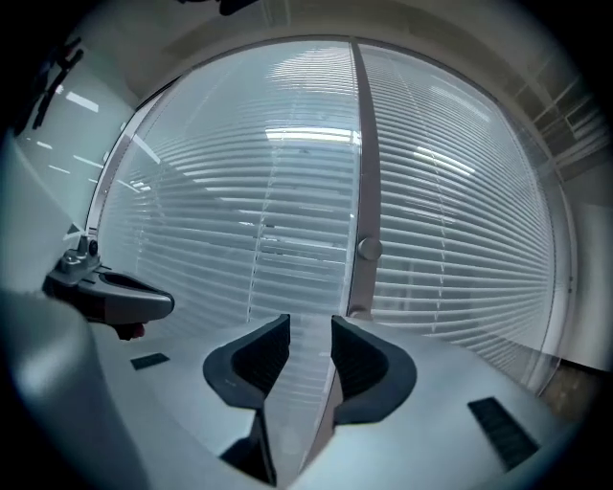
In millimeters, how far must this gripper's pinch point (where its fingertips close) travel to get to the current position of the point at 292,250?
130

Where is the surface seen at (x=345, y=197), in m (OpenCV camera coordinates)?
(0.062, -0.076, 0.228)

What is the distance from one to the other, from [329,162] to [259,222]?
0.169 meters

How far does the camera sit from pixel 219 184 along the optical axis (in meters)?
0.259

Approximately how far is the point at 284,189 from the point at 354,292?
0.204 meters

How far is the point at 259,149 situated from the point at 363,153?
20.9 cm

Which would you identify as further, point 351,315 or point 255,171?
point 255,171

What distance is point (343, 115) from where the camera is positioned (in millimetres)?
258

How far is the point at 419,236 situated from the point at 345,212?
0.126 metres

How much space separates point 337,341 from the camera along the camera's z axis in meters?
0.088

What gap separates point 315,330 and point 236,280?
0.505ft

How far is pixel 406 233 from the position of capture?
0.653ft

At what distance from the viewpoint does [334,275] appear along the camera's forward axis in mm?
213

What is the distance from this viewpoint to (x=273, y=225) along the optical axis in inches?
9.37

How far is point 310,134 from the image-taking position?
0.261 m

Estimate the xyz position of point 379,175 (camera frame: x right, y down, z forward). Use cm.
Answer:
(11.8, -11.2, 21.1)

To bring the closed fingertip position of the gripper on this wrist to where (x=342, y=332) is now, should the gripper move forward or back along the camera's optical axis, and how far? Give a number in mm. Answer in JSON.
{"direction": "back", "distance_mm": 24}

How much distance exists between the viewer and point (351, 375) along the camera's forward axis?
0.068m

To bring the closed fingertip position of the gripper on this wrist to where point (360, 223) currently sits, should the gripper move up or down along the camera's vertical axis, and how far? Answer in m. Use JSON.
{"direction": "up", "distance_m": 0.083}

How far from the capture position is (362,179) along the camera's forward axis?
0.220 meters

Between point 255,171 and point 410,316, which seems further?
point 255,171

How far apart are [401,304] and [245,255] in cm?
26.0

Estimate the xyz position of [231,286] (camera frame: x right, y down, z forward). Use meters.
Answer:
(-0.132, 0.074, 0.228)

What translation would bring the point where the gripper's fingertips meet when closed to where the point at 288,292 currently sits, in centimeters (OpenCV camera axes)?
(-2.3, 2.3, 11.1)
